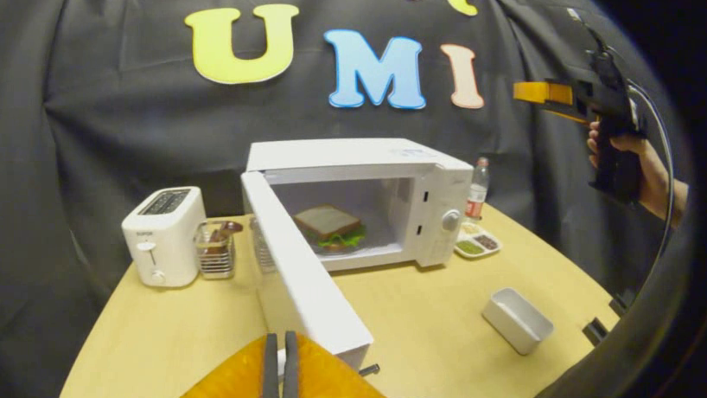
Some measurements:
What's the range from the camera to the spot at pixel (293, 152)?
Answer: around 55.1 cm
checking depth order, the spot at pixel (386, 195) or the spot at pixel (116, 315) nearer the camera?
Answer: the spot at pixel (116, 315)
the spot at pixel (229, 19) vs the spot at pixel (484, 336), which is further away
Answer: the spot at pixel (229, 19)
If you stretched a string from the spot at pixel (293, 152) straight to the spot at pixel (229, 19), how long would it be?
Answer: around 56.7 cm
